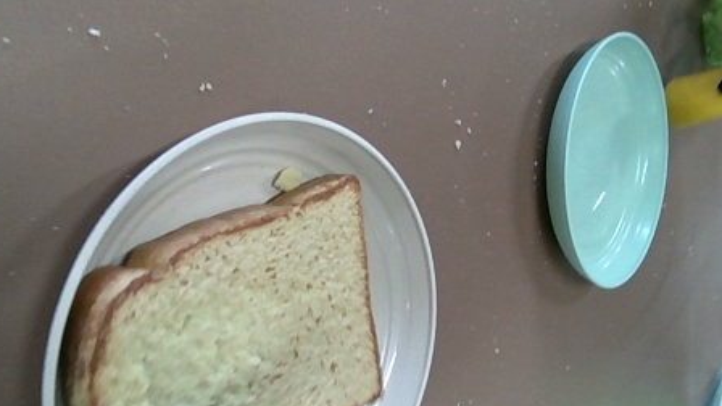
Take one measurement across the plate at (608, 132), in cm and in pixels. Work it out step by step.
Real size ≈ 19.3 cm
Edge pixels: (607, 37), (607, 287)
Apparent size = 287 - 37 = 250 px
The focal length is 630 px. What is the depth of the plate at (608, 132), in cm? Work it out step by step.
Distance = focal length * real size / apparent size = 630 * 19.3 / 250 = 48.6 cm
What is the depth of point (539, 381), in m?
0.480
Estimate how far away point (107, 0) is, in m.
0.220
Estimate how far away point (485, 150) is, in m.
0.399
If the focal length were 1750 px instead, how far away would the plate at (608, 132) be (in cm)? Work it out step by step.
Distance = focal length * real size / apparent size = 1750 * 19.3 / 250 = 135.1 cm
